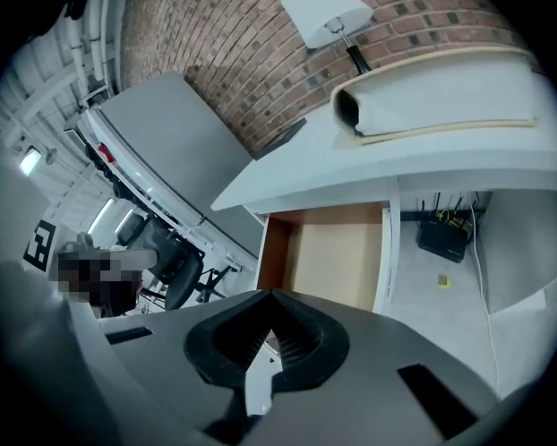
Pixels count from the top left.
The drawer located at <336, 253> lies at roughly 31 centimetres from the camera.
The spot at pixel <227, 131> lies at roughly 70 centimetres from the camera.
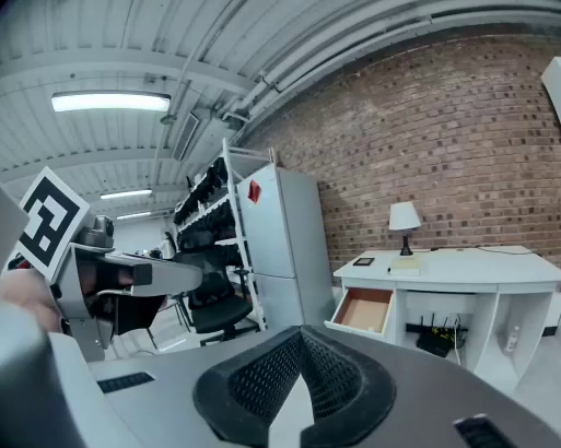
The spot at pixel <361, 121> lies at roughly 123 centimetres from the camera.
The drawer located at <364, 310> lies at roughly 82 centimetres from the camera.
